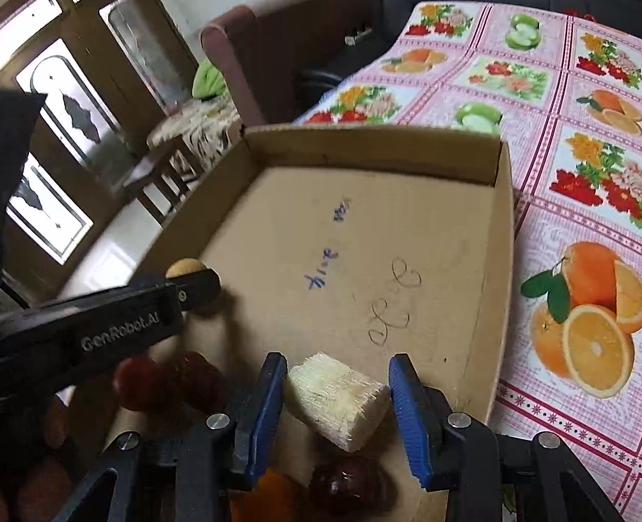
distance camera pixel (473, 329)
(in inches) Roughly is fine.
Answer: 5 inches
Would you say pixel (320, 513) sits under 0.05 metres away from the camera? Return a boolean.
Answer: false
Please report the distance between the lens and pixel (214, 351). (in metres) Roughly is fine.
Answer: 0.17 metres
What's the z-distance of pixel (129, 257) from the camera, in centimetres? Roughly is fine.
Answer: 196 centimetres
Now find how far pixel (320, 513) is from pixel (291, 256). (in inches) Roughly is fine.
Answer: 6 inches
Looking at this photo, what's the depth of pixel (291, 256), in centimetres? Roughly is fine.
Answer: 19 centimetres
